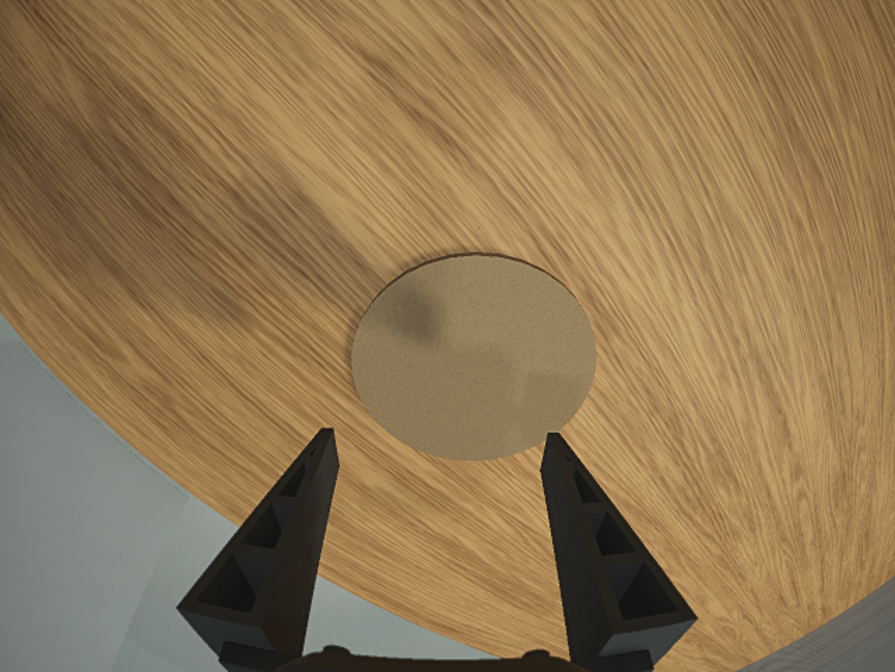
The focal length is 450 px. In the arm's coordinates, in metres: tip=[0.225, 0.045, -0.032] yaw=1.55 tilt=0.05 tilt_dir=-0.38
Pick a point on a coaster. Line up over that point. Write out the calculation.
Coaster: pixel (473, 356)
Spot straight below the gripper: (443, 369)
Offset right in the image ≈ 0.012 m
Offset up in the image ≈ 0.007 m
Image right, in the arm's axes = (cos(yaw), sin(yaw)) = (cos(1.55), sin(1.55)) = (0.021, 1.000)
Image up, in the arm's axes = (-sin(yaw), cos(yaw)) = (-1.000, 0.021)
Move = offset right * image right + offset up * image up = 0.012 * (0.021, 1.000) + 0.007 * (-1.000, 0.021) = (-0.007, 0.012) m
Goal = tip + move = (0.225, 0.045) + (-0.007, 0.012) = (0.218, 0.057) m
Distance to move = sqrt((-0.007)^2 + 0.012^2) = 0.014 m
Lined up to begin with (within 0.02 m)? 0.014 < 0.02, so yes
